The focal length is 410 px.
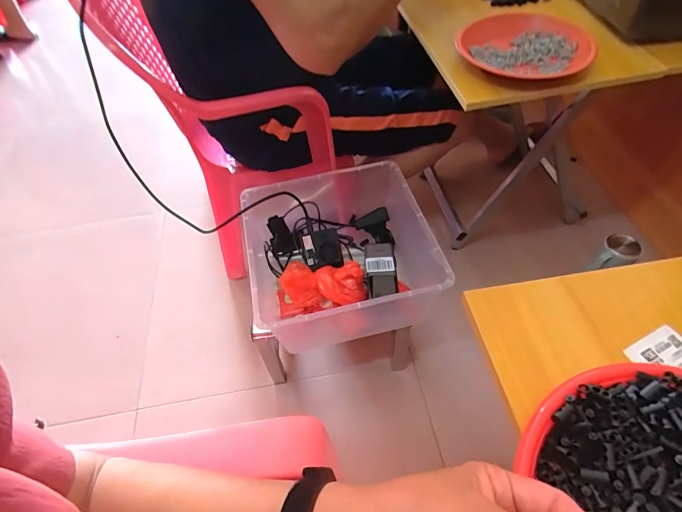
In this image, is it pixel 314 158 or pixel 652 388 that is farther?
pixel 314 158

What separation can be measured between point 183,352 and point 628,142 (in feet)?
4.649

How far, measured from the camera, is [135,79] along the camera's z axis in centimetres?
95.2

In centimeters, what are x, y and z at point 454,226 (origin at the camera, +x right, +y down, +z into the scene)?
(38.2, -10.0, 137.4)

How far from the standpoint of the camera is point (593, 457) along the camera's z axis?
11.78 inches

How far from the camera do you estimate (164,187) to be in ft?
4.196

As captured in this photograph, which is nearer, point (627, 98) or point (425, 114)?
point (425, 114)

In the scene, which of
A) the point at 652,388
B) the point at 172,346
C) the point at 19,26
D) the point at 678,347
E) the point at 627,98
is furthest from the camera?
the point at 19,26

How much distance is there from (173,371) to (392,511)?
4.255ft

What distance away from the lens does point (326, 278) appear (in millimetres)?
719

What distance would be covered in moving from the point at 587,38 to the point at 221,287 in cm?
96.8

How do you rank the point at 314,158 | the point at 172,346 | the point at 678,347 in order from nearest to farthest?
the point at 678,347 < the point at 314,158 < the point at 172,346

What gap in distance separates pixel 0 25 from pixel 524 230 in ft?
7.929

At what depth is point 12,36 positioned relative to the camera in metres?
1.859

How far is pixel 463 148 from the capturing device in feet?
4.259

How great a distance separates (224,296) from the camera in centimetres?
114.5

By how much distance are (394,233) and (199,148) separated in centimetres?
41.4

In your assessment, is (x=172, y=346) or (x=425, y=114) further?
(x=172, y=346)

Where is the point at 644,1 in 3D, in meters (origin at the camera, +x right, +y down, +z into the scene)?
(0.447, -0.375, 0.603)

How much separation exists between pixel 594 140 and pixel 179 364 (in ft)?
4.621

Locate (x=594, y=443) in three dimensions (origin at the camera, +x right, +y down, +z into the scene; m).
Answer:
(0.188, 0.139, 0.303)

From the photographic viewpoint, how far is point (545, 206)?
1.070 meters

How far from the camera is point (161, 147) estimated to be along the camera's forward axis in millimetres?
1129
